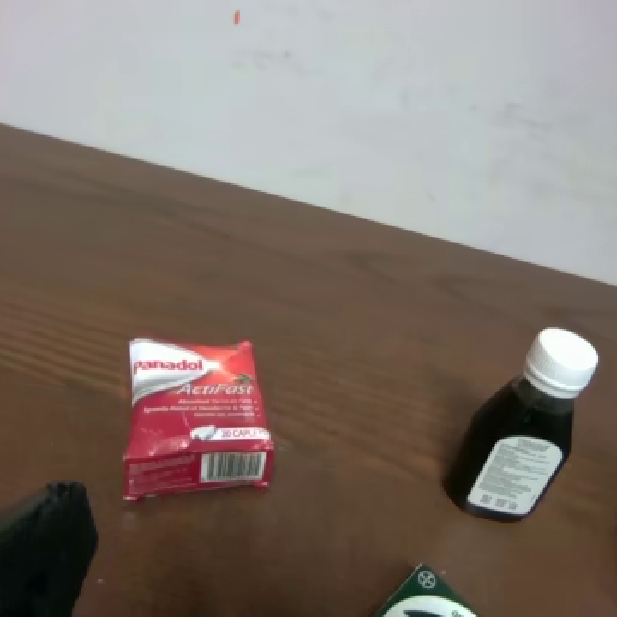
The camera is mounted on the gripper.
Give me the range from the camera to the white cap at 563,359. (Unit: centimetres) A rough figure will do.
25 centimetres
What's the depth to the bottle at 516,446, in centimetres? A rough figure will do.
28 centimetres
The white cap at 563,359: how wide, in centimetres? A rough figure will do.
3 centimetres
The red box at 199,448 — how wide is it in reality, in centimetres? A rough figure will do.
6 centimetres
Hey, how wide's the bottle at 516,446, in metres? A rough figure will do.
0.05 metres
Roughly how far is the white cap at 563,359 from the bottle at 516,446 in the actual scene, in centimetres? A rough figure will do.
5 centimetres
